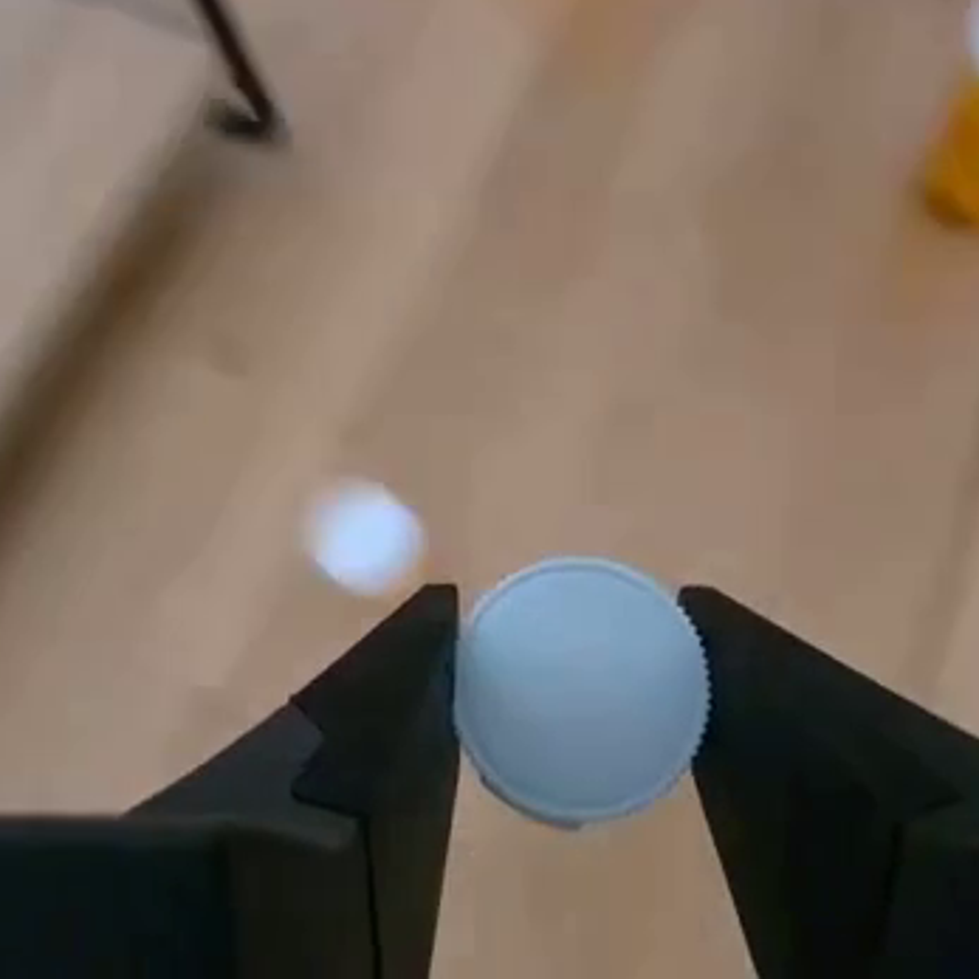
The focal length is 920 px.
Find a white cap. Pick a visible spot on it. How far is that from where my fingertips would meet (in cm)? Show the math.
Where the fingertips would meet: pixel (566, 641), depth ≈ 11.0 cm
White cap: pixel (582, 695), depth ≈ 9.1 cm
Forward = object depth - fingertip depth = 9.1 - 11.0 = -1.9 cm
Right of the fingertips ≈ 0.0 cm
Down from the fingertips ≈ 0.2 cm
Straight-line distance = sqrt(forward^2 + right^2 + down^2) = sqrt((-1.9)^2 + 0.0^2 + 0.2^2) = 1.9 cm
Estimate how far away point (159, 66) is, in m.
0.307
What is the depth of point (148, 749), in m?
0.278
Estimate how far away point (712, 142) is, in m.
0.323
